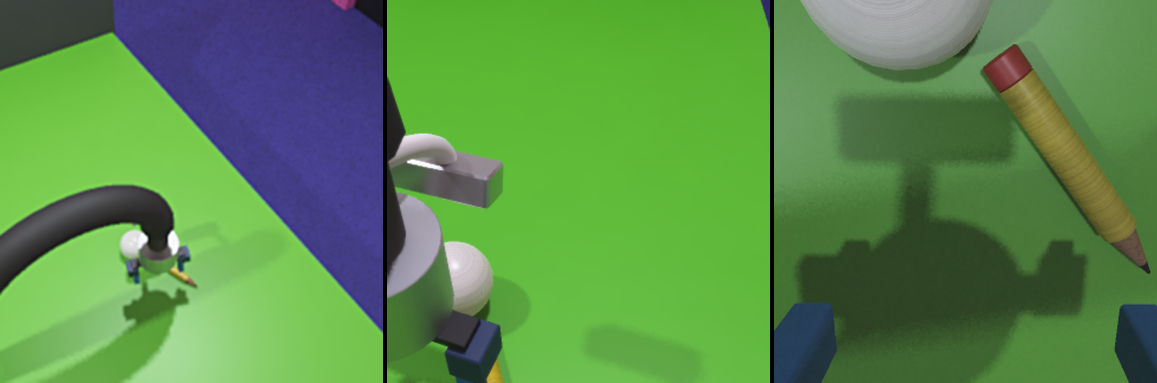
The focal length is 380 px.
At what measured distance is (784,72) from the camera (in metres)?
0.167

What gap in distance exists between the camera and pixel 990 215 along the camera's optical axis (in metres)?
0.188

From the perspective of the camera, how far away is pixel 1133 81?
16.6cm

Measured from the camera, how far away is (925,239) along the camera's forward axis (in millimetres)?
193

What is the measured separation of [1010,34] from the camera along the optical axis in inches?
6.30

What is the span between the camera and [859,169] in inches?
7.13

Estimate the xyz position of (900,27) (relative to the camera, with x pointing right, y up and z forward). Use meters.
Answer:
(-0.018, 0.047, 0.105)

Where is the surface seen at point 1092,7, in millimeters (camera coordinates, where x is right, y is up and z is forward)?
(55, 80, 156)

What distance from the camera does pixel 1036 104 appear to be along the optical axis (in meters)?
0.152

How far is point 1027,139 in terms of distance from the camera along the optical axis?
0.175 meters

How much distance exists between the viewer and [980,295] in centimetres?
20.3
